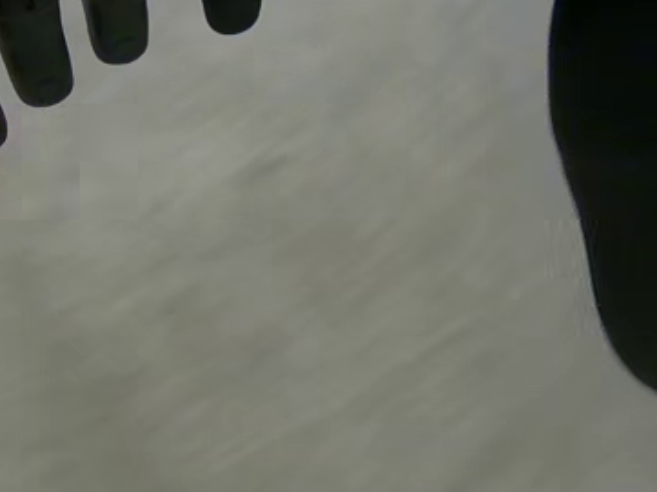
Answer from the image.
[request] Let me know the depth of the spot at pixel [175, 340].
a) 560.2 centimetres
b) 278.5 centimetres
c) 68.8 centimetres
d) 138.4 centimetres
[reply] c) 68.8 centimetres
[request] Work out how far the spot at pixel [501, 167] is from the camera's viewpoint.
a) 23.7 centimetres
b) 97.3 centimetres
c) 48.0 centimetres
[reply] b) 97.3 centimetres
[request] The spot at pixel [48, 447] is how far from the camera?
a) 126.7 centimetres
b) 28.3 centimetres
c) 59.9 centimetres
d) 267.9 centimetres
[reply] c) 59.9 centimetres
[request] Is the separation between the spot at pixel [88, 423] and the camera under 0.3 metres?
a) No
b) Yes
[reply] a) No
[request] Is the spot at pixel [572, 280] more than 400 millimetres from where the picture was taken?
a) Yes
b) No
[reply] a) Yes
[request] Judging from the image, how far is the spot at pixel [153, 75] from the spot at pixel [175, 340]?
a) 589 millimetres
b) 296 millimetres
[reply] b) 296 millimetres
